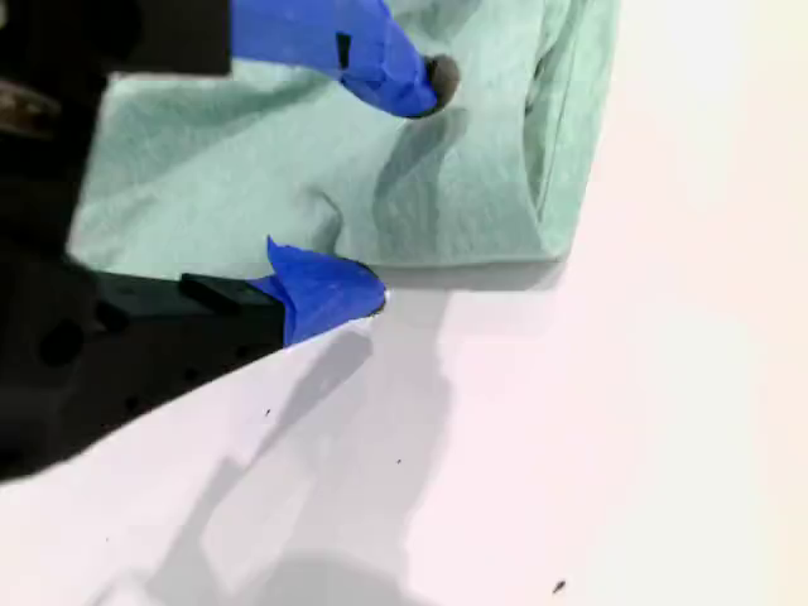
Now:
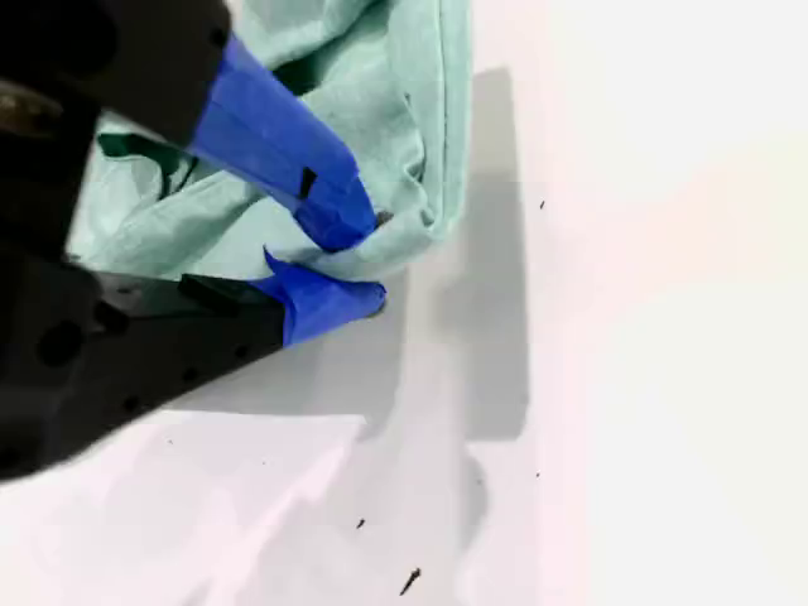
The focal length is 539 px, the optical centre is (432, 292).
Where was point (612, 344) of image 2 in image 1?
out of view
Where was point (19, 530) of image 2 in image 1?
[62, 518]
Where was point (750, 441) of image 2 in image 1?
out of view
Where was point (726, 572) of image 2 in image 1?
out of view
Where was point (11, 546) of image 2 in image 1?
[49, 536]
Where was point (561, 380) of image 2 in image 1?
out of view
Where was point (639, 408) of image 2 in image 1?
out of view
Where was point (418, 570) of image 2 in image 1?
out of view
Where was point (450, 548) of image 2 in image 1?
out of view
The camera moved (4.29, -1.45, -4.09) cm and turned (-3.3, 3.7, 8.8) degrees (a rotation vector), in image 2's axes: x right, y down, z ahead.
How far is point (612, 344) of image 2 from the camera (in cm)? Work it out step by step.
Same point in image 1: out of view, so can't triangulate
Estimated depth ≈ 14.9 cm
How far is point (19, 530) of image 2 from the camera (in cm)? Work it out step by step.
Same point in image 1: (62, 518)
Lens distortion: too large to triangulate
Estimated depth ≈ 21.2 cm
